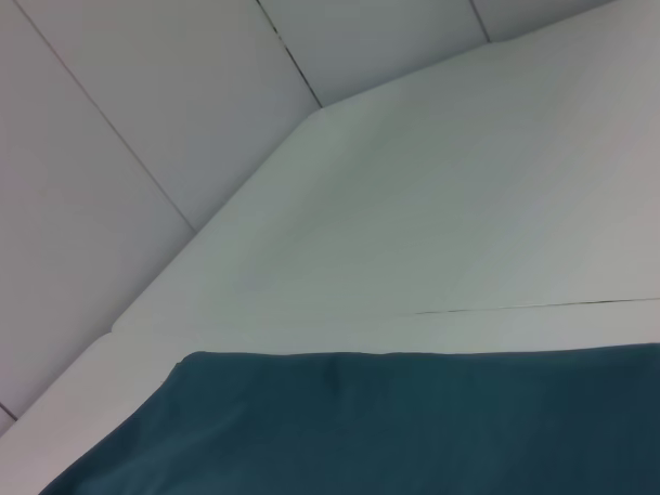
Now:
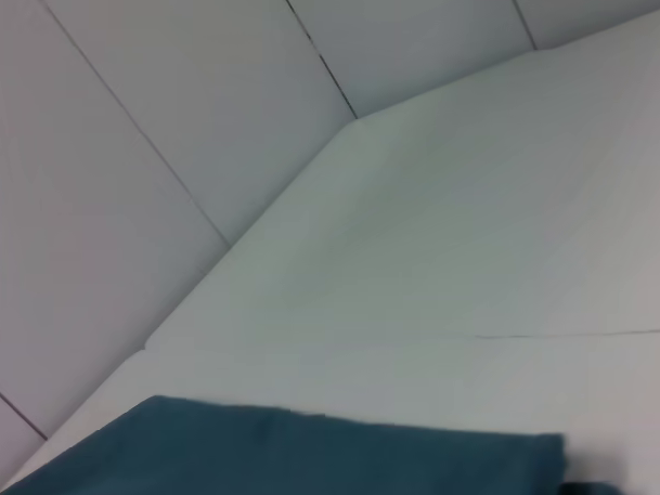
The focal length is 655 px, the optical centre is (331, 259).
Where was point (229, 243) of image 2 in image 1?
[195, 229]
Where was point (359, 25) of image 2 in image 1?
[322, 17]
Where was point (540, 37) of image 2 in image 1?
[493, 30]
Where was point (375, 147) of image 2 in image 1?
[337, 136]
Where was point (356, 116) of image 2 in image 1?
[320, 105]
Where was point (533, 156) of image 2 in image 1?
[480, 145]
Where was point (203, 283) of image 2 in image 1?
[169, 268]
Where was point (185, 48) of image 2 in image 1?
[151, 37]
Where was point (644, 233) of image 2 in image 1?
[569, 216]
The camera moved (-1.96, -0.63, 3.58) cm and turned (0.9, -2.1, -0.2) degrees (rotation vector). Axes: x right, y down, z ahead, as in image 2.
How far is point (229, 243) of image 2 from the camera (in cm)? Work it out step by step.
In image 1: (195, 229)
Lens distortion: small
Corrected for the turn = (195, 229) rotated by (-0.9, 2.1, 0.2) degrees = (220, 239)
Shift in x = 220 - 229 = -9 px, too small to triangulate
Estimated depth ~ 104.3 cm
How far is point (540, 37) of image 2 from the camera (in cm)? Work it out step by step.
In image 1: (493, 30)
Lens distortion: small
Corrected for the turn = (493, 30) rotated by (-0.9, 2.1, 0.2) degrees = (519, 40)
Shift in x = 519 - 540 = -21 px
Pixels from centre = 519 - 331 = 188 px
Depth = (focal length * move right - pixels from centre * move ahead) / shift = (655 * (-1.96) - 188 * 3.58) / (-21) = (-1283.8 - 673.04) / (-21) = -1956.84 / (-21) = 93.2 cm
